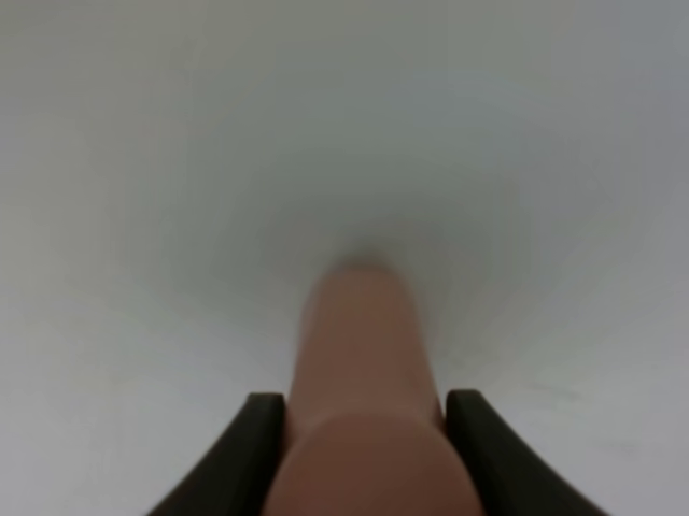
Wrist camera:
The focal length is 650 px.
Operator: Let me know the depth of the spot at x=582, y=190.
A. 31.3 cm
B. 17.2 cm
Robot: B
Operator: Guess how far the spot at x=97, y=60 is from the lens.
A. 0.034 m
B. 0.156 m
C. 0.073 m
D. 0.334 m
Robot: B
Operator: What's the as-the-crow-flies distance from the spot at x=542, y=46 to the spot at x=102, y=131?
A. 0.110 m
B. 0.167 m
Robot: A
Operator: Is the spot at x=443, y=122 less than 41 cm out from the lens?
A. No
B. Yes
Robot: B
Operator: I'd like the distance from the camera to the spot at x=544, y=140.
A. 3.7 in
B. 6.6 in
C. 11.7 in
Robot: B
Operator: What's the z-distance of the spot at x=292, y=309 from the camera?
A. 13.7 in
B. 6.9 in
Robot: B
